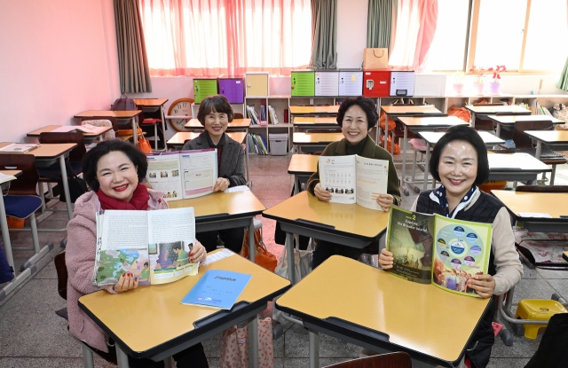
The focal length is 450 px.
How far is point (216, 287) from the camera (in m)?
1.751
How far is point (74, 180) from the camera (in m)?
4.152
